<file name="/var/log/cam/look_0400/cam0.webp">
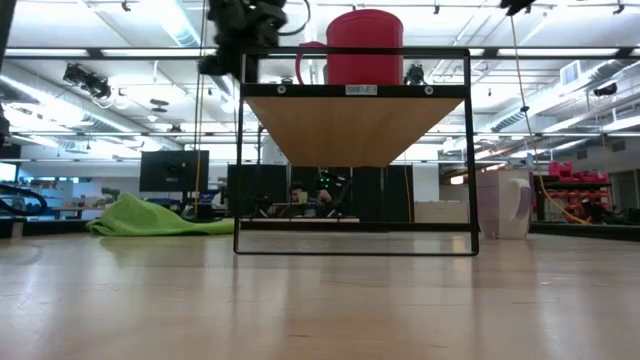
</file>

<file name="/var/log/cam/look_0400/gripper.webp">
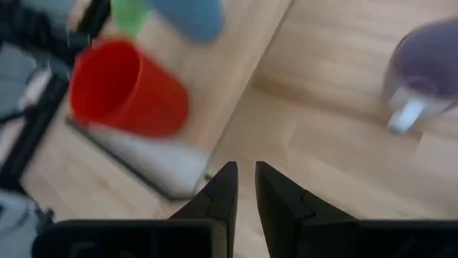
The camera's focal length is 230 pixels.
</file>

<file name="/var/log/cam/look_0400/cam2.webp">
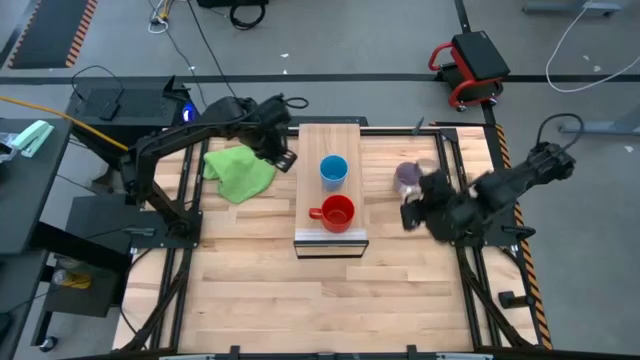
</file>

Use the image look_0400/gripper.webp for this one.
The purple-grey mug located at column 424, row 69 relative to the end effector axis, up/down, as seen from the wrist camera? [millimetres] 28 up
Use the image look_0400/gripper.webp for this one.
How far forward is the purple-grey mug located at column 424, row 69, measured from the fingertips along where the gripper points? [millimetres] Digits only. 185
